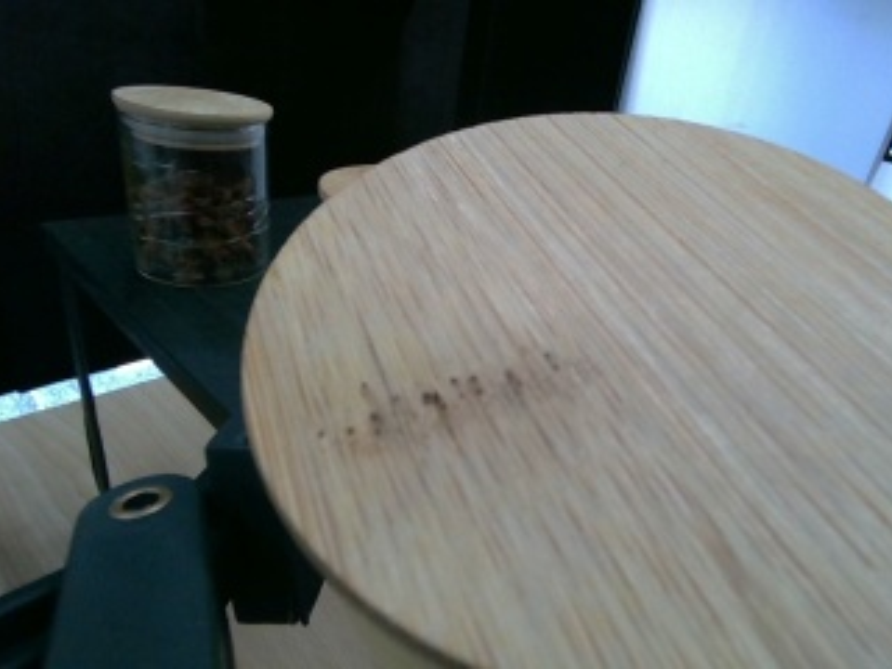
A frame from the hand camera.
<question>Which side of the image would the jar move toward on its way to the round wooden lid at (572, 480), the left or the right?</question>
<answer>Right.</answer>
<question>Would a robot that picked up the jar and carried it to the round wooden lid need to move it farther from the camera or closer to the camera?</question>
<answer>Closer.</answer>
<question>In this photo, which way must the jar travel vertically to reach the round wooden lid: up or down?</question>
<answer>Down.</answer>
